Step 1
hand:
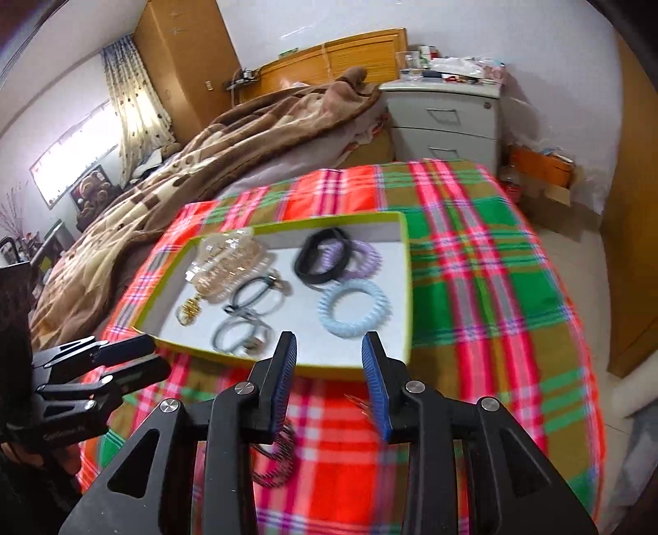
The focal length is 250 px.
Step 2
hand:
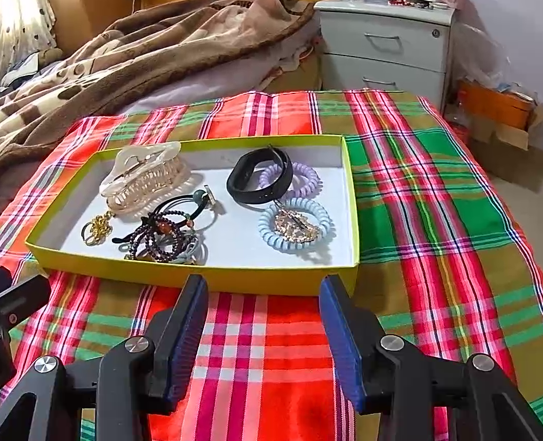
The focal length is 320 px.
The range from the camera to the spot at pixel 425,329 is 7.0 inches.
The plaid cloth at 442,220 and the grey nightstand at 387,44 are 28.8 inches apart.
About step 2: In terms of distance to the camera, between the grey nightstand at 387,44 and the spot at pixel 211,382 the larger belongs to the grey nightstand at 387,44.
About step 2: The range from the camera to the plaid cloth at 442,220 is 9.4 inches.
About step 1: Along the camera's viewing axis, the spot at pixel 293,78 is 49.3 inches out.
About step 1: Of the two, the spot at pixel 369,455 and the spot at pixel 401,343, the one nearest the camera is the spot at pixel 369,455.
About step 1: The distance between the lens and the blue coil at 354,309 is 8.1 inches.
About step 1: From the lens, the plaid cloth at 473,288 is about 7.4 inches away.
